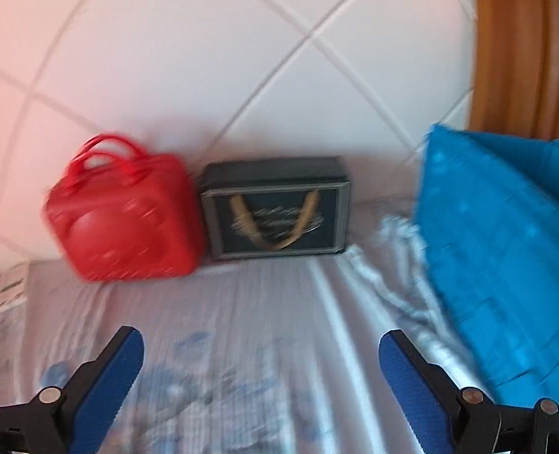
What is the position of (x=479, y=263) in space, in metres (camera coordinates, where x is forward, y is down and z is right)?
(0.345, 0.044, 0.264)

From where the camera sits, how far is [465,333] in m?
0.391

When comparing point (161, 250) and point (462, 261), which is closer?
point (462, 261)

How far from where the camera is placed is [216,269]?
585mm

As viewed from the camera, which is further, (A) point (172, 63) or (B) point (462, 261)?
(A) point (172, 63)

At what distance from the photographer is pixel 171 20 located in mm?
469

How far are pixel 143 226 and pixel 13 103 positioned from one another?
42.5 centimetres

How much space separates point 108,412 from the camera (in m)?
0.072

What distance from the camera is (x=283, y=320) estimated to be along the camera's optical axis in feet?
1.575

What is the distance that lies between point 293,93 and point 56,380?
0.709 m

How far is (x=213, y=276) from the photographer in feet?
1.869

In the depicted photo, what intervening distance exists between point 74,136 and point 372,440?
0.741 metres

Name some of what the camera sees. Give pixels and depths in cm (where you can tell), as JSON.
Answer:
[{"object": "red handbag", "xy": [123, 218], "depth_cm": 46.7}, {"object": "white tablecloth", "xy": [239, 357], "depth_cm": 42.4}, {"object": "dark green box", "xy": [277, 211], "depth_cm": 56.9}, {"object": "blue fabric bin", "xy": [527, 306]}]

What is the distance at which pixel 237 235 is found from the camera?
596 mm

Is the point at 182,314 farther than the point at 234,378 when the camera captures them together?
Yes

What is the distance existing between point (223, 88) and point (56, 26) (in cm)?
38.3

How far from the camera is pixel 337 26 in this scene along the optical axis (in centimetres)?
55.5

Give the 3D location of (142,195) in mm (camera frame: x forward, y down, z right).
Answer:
(454, -52, -216)
